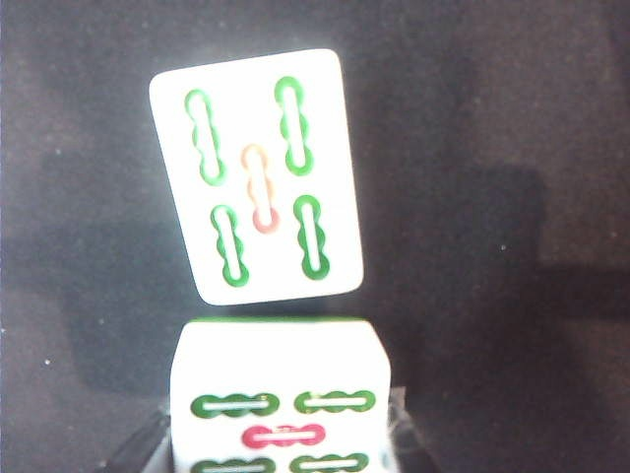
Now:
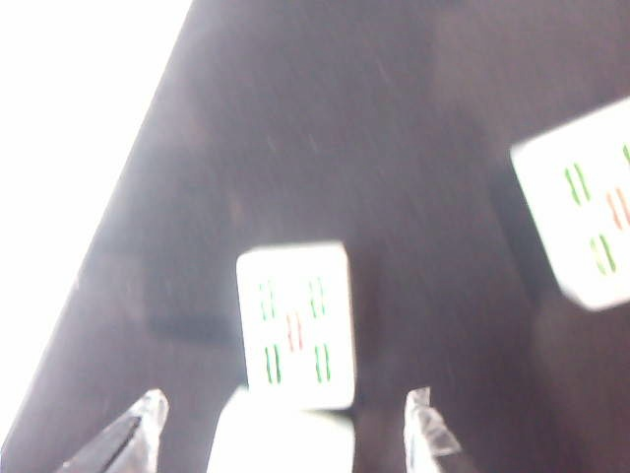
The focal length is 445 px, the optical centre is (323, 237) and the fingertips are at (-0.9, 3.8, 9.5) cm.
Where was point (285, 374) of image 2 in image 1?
[255, 270]
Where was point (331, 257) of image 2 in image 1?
[314, 65]
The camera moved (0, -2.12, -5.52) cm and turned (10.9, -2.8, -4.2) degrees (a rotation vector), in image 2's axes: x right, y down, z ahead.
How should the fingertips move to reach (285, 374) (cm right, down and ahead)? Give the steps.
Same point in image 1: (255, 270)
Lens distortion: small
Corrected for the turn = (255, 270) rotated by (-10.9, 2.8, 4.2) degrees = (270, 352)
Shift in y = 352 − 374 = -22 px
Pixels from centre = 352 − 237 = 115 px
Depth = (focal length × move down − pixels from centre × move ahead) ÷ shift = (445 × (-2.12) − 115 × (-5.52)) ÷ (-22) = (-943.4 − (-634.8)) ÷ (-22) = -308.6 ÷ (-22) = 14.0 cm
Right of the camera = (x − centre x) × depth ÷ focal length = (285 − 323) × 14.0 ÷ 445 = -1.2 cm
Down from the camera = (y − centre y) × depth ÷ focal length = (374 − 237) × 14.0 ÷ 445 = 4.3 cm
From the fingertips = (right, down, depth) − fingertips = (-1.2, 4.3, 14.0) − (-0.9, 3.8, 9.5) = (-0.3, 0.5, 4.5) cm
Is that point where the fingertips would close? no
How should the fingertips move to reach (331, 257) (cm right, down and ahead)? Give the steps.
Same point in image 1: (314, 65)
Lens distortion: small
Corrected for the turn = (314, 65) rotated by (-10.9, 2.8, 4.2) degrees = (345, 157)
Shift in y = 157 − 257 = -100 px
Pixels from centre = 157 − 237 = -80 px
Depth = (focal length × move down − pixels from centre × move ahead) ÷ shift = (445 × (-2.12) − (-80) × (-5.52)) ÷ (-100) = (-943.4 − 441.6) ÷ (-100) = -1385 ÷ (-100) = 13.8 cm
Right of the camera = (x − centre x) × depth ÷ focal length = (331 − 323) × 13.8 ÷ 445 = 0.2 cm
Down from the camera = (y − centre y) × depth ÷ focal length = (257 − 237) × 13.8 ÷ 445 = 0.6 cm
From the fingertips = (right, down, depth) − fingertips = (0.2, 0.6, 13.8) − (-0.9, 3.8, 9.5) = (1.1, -3.2, 4.3) cm
Is that point where the fingertips would close? no
